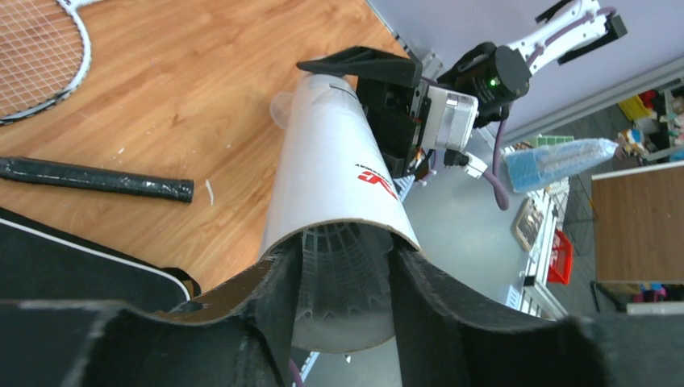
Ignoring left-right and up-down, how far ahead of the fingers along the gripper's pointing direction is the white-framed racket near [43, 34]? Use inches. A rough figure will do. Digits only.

12

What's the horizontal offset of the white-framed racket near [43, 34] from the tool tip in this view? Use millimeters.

332 left

